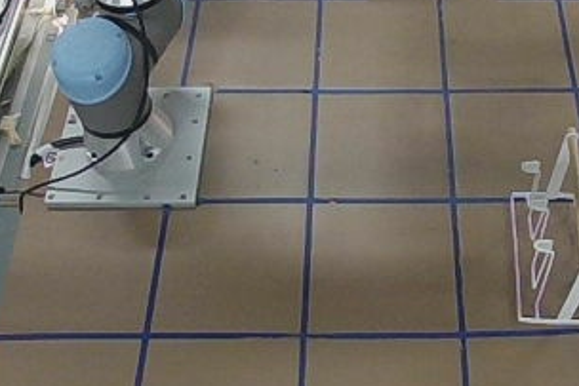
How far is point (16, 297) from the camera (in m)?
1.096
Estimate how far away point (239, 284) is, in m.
1.108
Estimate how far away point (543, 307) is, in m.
1.081
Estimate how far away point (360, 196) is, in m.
1.185
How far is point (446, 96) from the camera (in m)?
1.296
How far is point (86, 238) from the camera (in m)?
1.149
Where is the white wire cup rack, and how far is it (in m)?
(560, 259), 1.118 m
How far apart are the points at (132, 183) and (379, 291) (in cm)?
46.1
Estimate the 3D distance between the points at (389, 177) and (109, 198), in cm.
47.2
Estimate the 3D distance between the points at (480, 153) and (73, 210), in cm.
69.9
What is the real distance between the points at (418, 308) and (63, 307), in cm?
54.8
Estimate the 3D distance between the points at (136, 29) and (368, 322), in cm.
57.2
